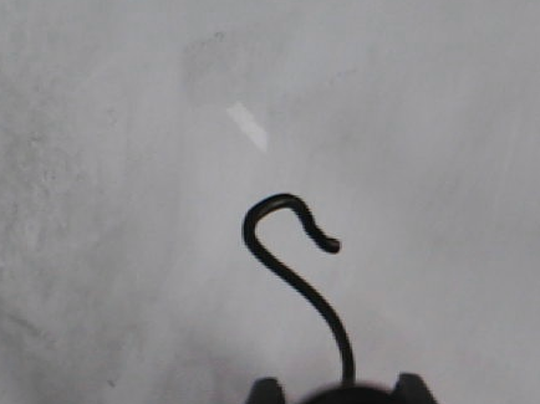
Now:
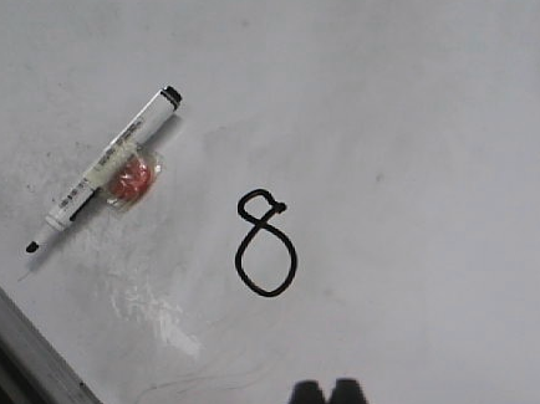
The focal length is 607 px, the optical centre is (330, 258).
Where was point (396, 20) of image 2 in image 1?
out of view
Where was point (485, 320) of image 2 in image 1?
out of view
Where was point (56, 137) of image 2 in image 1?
out of view
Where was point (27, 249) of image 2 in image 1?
out of view
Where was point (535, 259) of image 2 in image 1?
out of view
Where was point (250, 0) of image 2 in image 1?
out of view
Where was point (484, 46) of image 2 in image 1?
out of view
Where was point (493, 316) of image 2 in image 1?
out of view
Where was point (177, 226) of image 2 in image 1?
[132, 248]
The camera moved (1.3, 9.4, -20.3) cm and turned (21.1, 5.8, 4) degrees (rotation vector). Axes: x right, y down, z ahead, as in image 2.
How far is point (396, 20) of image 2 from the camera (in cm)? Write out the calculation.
In image 1: out of view, so can't triangulate
Estimated depth ≈ 41.0 cm
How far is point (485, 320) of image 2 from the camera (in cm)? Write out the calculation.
In image 1: out of view, so can't triangulate
Estimated depth ≈ 32.0 cm
